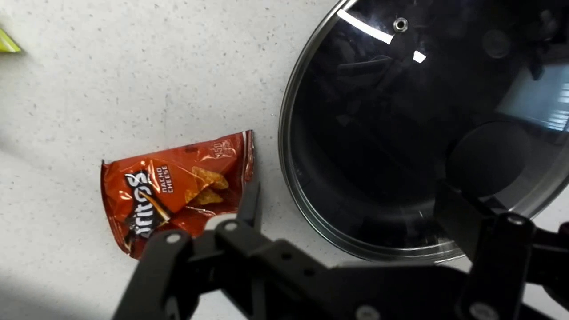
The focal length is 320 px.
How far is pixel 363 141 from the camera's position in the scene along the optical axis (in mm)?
330

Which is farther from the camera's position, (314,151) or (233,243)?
(314,151)

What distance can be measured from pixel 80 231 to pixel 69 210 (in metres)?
0.028

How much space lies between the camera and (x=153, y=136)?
1.022 ft

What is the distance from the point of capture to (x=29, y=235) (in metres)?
0.342

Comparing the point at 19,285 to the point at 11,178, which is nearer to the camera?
the point at 11,178

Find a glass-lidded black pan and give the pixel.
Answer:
[286,164]

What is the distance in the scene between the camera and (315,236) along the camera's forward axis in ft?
1.255

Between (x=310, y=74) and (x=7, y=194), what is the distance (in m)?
0.318

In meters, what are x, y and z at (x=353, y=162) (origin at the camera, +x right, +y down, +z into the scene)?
(0.069, 0.007, 0.337)

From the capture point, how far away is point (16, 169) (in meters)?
0.311

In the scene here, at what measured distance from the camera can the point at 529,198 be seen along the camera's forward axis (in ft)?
1.044

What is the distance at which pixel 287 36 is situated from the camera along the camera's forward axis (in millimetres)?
286

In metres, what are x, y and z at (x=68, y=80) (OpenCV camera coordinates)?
(-0.191, -0.066, 0.283)

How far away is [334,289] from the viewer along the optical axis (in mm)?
77

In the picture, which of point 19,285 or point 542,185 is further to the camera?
point 19,285

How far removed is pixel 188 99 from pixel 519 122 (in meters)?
0.328

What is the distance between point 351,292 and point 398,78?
0.889 feet
